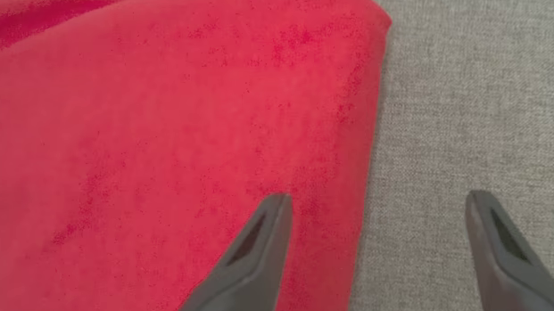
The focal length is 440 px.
distance camera the point at column 525, row 259
=> About 7.8 centimetres.
is the camera less than 9 centimetres away from the point at column 382, row 88
Answer yes or no.
=> No.
quick q: the point at column 45, row 125 under 9 centimetres from the cam? Answer yes or no.
=> No.
Depth check: is the point at column 494, row 212 in front of the point at column 326, row 28 from the camera's point of view? Answer yes or no.
=> Yes.
I want to know how far the point at column 69, row 222 is from the camera.
=> It's roughly 15.9 centimetres from the lens.
does the point at column 418, row 200 exceed 30 centimetres in distance from the camera
Answer yes or no.
=> No.
Distance between the point at column 494, row 212 and the point at column 326, row 28 please
=> approx 8.7 centimetres
How much is the distance from the point at column 418, row 200 to the point at column 45, row 125?
=> My estimate is 13.1 centimetres.
